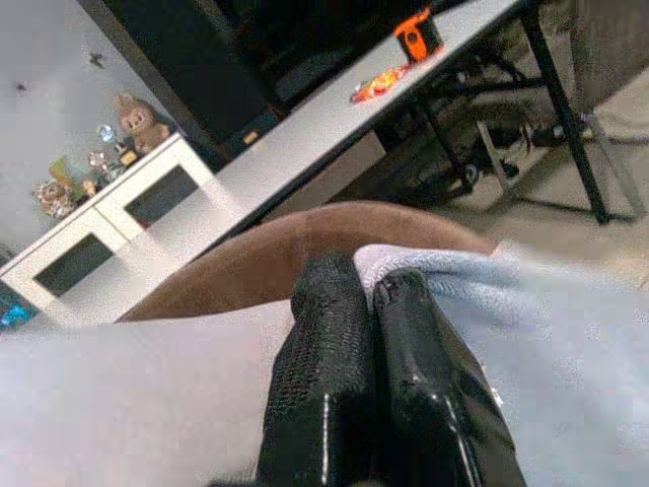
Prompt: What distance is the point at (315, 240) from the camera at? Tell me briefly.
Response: 62.4 cm, roughly.

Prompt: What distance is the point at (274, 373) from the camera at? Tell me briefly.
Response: 6.6 cm, roughly.

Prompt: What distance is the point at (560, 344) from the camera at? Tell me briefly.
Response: 10.1 cm, roughly.

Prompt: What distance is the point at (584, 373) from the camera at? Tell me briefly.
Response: 9.9 cm, roughly.

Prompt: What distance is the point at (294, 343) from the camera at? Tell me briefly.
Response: 6.7 cm, roughly.

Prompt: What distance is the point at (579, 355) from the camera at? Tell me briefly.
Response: 10.1 cm, roughly.

